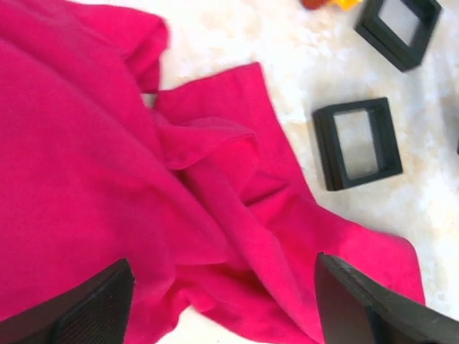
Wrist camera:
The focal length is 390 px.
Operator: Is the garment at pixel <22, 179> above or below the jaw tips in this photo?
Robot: above
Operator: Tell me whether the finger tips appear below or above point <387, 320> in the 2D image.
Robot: above
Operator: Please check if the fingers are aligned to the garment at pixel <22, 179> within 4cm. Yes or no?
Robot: no
